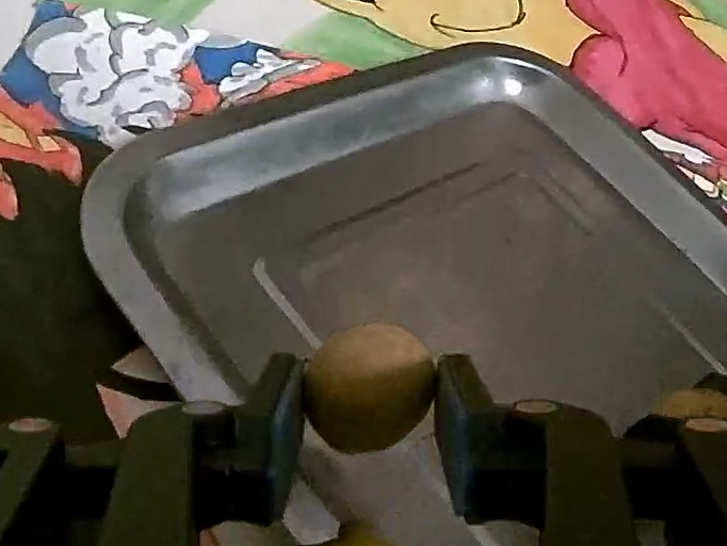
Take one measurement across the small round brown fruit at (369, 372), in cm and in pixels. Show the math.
Physical size ≈ 2.3 cm
Endpoints: (369, 324), (369, 453)
Size in pixels = 453 - 324 = 129 px
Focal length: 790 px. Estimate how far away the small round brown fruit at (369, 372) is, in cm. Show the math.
Depth = focal length · physical size / size in pixels = 790 · 2.3 / 129 = 14.1 cm
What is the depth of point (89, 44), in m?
0.260
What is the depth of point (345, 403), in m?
0.132
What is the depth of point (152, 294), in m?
0.182
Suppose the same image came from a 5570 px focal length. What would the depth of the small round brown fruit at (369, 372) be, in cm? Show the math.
Depth = focal length · physical size / size in pixels = 5570 · 2.3 / 129 = 99.3 cm
